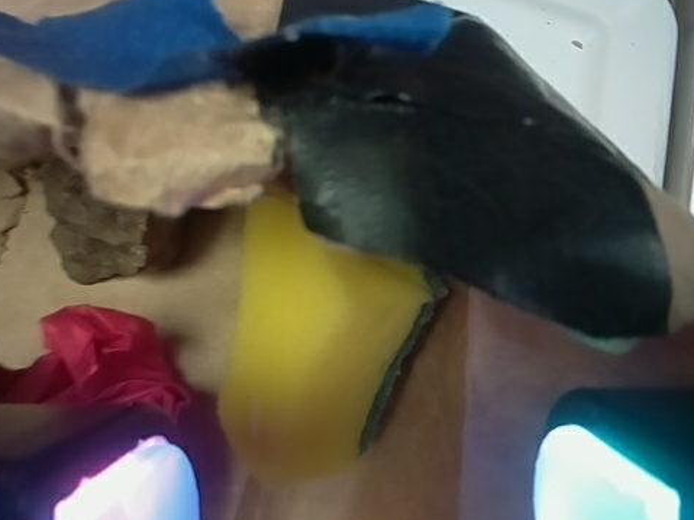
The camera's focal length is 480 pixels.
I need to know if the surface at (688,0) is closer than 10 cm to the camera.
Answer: no
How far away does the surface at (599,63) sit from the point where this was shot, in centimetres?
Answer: Looks like 15.8 cm.
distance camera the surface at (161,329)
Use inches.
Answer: Depth: 5.1 in.
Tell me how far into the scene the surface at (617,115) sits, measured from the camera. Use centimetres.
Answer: Depth: 15.3 cm.
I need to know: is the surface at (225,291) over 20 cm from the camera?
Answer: no
